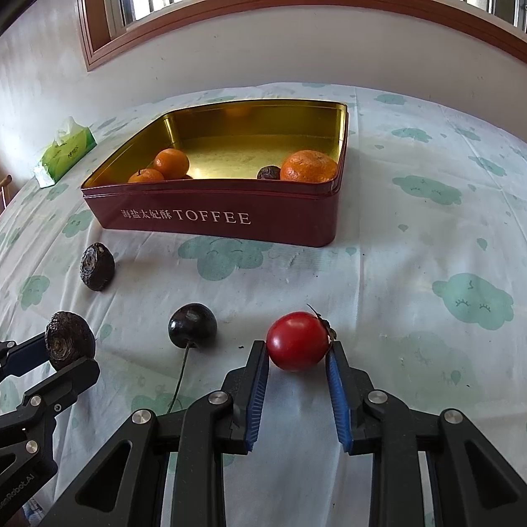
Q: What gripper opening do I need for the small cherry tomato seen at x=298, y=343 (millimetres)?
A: I'd estimate 28mm.
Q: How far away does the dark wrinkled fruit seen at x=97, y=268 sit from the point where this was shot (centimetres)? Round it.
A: Its depth is about 15cm.
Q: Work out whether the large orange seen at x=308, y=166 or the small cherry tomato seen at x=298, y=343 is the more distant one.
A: It would be the large orange.
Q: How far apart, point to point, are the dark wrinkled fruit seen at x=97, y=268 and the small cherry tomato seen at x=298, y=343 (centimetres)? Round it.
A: Looks like 16cm.
